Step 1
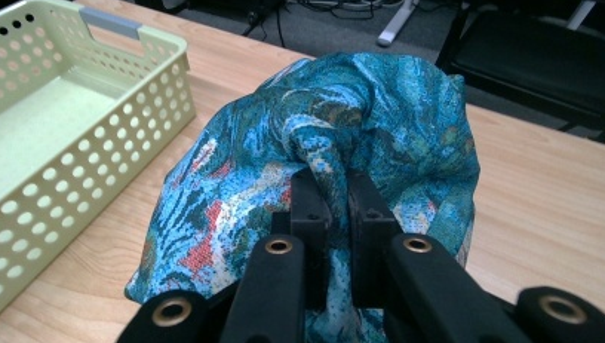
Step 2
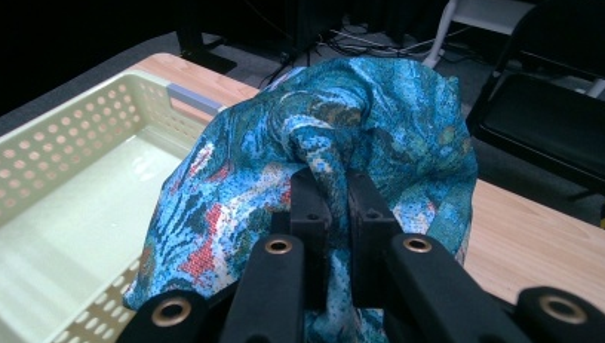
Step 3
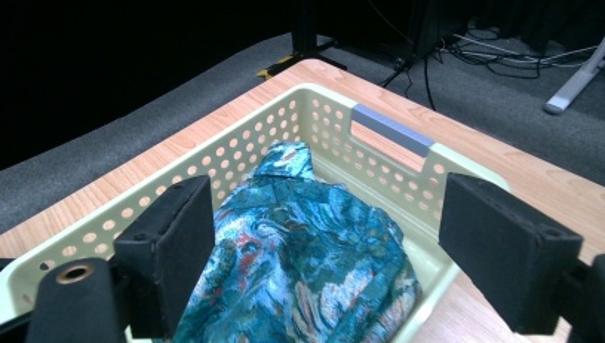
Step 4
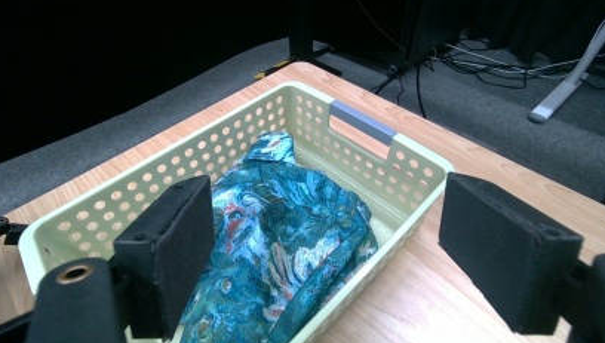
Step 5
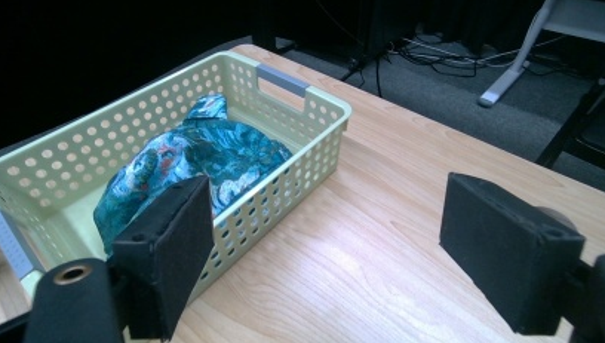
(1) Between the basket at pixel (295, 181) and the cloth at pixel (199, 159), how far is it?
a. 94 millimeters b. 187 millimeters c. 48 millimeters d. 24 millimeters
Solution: a. 94 millimeters
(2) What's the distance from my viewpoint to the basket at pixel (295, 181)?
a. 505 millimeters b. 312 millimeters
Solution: b. 312 millimeters
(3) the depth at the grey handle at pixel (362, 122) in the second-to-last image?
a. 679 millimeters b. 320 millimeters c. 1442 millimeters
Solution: b. 320 millimeters
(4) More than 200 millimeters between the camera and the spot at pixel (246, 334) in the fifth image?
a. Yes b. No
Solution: a. Yes
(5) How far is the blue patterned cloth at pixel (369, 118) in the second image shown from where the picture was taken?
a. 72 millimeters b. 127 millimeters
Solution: b. 127 millimeters
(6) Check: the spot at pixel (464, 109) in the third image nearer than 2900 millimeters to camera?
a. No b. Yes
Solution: b. Yes
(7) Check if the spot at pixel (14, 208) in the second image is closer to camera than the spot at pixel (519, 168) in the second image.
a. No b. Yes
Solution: b. Yes
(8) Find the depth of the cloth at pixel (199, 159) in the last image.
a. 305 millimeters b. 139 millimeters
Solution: a. 305 millimeters
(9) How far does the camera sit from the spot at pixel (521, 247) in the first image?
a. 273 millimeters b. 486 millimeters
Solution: a. 273 millimeters
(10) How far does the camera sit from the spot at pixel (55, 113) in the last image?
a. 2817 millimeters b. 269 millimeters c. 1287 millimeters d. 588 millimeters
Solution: c. 1287 millimeters
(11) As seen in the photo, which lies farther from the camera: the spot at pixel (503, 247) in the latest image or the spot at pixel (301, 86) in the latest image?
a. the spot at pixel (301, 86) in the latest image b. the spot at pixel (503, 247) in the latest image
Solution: a. the spot at pixel (301, 86) in the latest image
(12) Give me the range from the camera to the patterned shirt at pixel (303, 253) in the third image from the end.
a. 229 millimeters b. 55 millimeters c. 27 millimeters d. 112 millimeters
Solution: a. 229 millimeters
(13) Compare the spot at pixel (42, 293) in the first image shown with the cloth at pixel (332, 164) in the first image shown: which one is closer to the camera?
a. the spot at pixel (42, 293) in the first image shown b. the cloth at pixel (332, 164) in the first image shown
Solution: b. the cloth at pixel (332, 164) in the first image shown
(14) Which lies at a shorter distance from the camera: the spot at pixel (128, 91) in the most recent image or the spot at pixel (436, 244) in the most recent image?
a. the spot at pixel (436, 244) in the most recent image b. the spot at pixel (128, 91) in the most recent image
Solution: a. the spot at pixel (436, 244) in the most recent image
